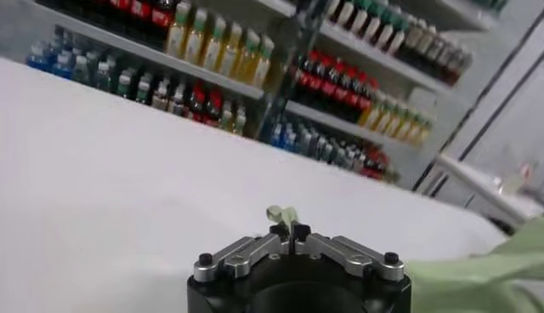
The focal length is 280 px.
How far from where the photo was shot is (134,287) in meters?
0.227

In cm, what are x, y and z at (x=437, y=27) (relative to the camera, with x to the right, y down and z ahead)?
(94.3, -76.0, 158.6)

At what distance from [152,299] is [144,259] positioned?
39mm

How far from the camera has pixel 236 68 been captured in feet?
3.916

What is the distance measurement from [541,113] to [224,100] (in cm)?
316.5

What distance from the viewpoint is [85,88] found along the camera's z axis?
0.449 meters

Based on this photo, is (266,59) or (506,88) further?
(506,88)

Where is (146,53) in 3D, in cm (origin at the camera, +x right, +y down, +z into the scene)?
(-48.2, -41.3, 106.9)

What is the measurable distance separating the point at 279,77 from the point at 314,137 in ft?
1.392

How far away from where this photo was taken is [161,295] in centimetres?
23.0

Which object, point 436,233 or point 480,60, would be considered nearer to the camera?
point 436,233

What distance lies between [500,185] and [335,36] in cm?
102.7

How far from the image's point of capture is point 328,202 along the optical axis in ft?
1.588

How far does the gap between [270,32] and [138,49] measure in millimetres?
638

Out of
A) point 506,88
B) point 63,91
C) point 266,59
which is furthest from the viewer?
point 506,88

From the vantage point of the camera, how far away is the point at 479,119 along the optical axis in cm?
265.5

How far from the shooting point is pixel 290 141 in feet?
4.549

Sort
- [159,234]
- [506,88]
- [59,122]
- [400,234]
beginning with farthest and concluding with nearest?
[506,88], [400,234], [59,122], [159,234]

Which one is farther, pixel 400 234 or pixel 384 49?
pixel 384 49

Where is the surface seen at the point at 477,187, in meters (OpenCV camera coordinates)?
(0.902, 0.116, 1.221)

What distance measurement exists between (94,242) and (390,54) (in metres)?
1.428

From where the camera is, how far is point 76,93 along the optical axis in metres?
0.423

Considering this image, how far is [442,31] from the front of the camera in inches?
63.76
